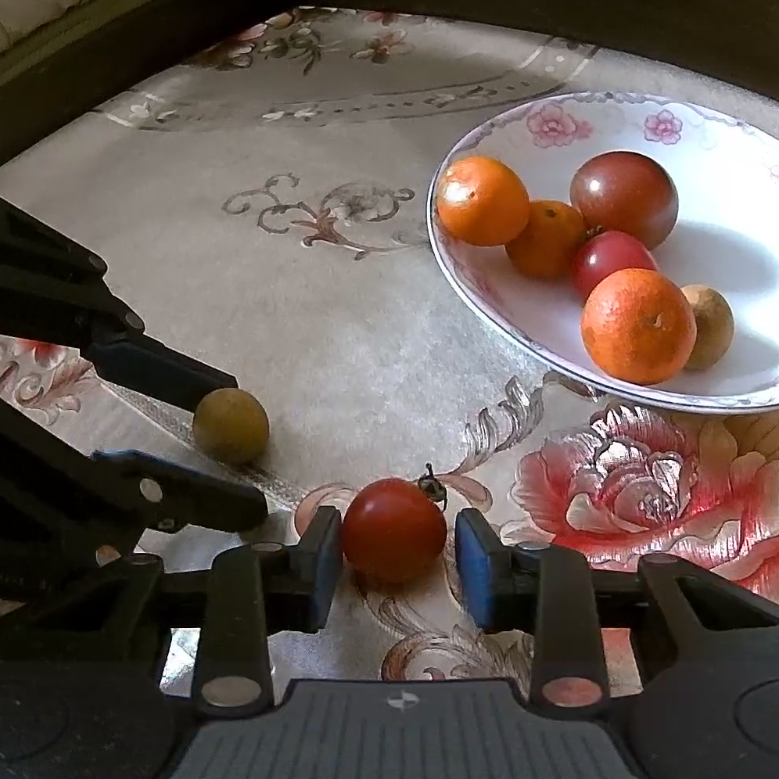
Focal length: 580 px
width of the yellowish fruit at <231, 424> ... 2.7 cm.
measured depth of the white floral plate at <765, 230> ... 21.5 cm.
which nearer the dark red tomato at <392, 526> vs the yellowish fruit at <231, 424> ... The dark red tomato.
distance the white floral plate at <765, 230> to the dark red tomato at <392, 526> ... 20.7 cm.
